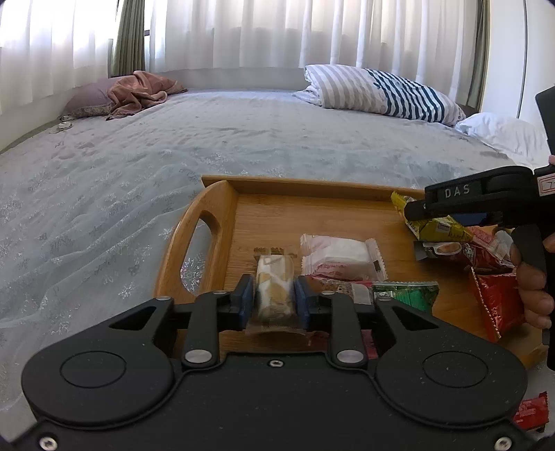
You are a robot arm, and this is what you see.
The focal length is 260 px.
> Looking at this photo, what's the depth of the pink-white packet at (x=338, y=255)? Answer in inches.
7.2 inches.
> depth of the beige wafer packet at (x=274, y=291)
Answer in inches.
5.4 inches.
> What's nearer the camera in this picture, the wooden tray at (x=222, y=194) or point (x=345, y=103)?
The wooden tray at (x=222, y=194).
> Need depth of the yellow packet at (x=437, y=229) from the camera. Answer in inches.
8.0 inches.
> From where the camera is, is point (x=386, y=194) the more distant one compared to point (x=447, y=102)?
No.
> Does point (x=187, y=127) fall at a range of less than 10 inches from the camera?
No.
